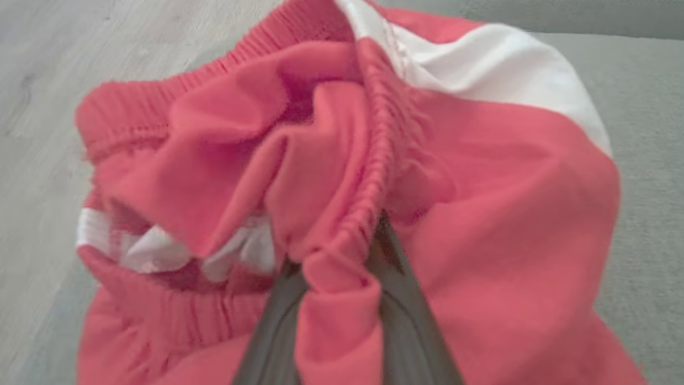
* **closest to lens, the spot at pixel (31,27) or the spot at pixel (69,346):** the spot at pixel (69,346)
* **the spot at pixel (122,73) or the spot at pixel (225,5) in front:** the spot at pixel (122,73)
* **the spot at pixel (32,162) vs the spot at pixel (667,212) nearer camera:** the spot at pixel (667,212)
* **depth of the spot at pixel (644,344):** 15.9 cm
